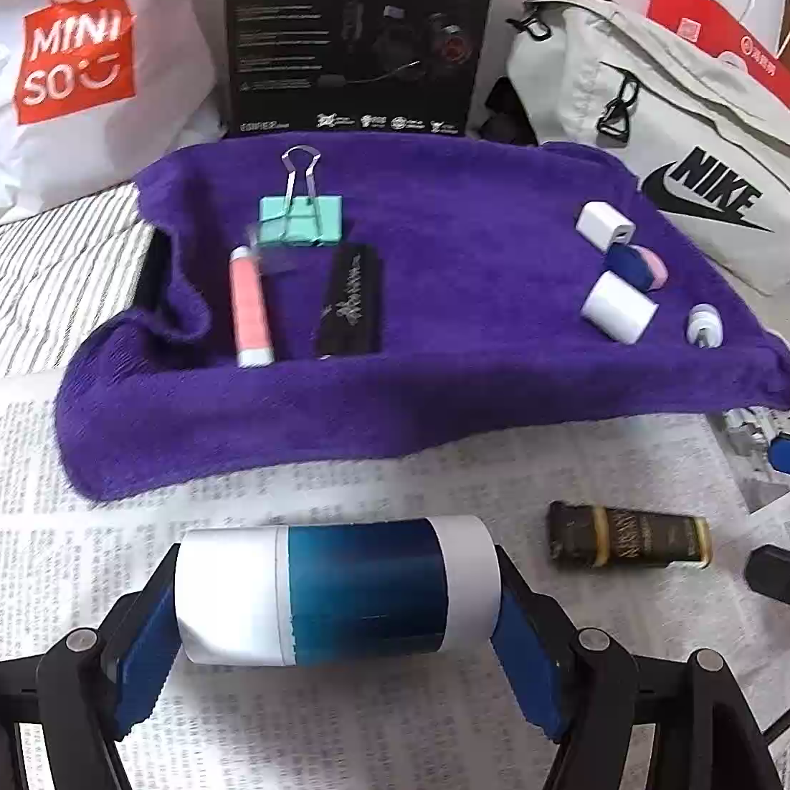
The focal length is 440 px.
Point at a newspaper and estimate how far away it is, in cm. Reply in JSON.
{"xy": [344, 763], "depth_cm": 9.9}
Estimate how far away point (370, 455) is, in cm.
15.3
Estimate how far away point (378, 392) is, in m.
0.134
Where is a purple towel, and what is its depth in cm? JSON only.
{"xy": [451, 383], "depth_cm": 13.5}
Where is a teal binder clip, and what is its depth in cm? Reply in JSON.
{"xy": [302, 219], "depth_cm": 21.0}
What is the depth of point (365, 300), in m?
0.178
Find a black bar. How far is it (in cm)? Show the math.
Location: (353, 300)
Opposite edges: (324, 299), (382, 302)
Span in pixels = sqrt((382 - 324)**2 + (302 - 299)**2) = 58 px
Actual span ~ 2.4 cm
Distance = focal length * actual span / span in pixels = 440 * 2.4 / 58 = 18.2 cm
